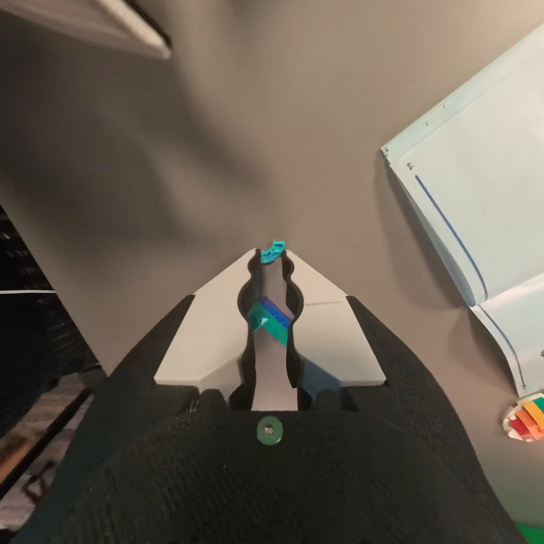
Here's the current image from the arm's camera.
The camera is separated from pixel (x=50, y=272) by 172 mm.
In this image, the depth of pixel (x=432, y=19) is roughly 103 mm.
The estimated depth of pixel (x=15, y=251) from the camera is 177 mm.
